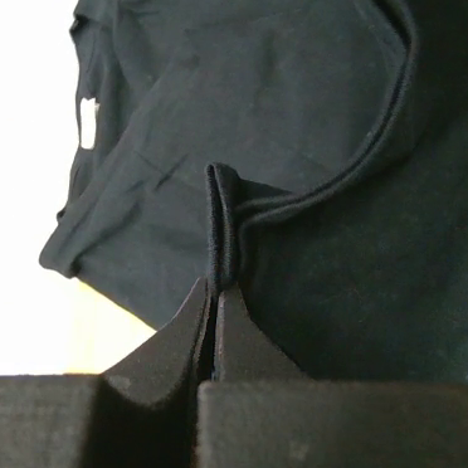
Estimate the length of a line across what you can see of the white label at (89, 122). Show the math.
True span: about 3.3 cm
Opposite edges: (89, 100), (89, 147)
Span in pixels = 147 - 100 = 47 px
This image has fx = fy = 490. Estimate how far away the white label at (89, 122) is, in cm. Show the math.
Depth = focal length * true span / span in pixels = 490 * 3.3 / 47 = 34.4 cm
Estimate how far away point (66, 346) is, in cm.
37.8
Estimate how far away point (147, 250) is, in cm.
29.6
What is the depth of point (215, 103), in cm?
25.5
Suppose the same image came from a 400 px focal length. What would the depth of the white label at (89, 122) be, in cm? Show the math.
Depth = focal length * true span / span in pixels = 400 * 3.3 / 47 = 28.1 cm
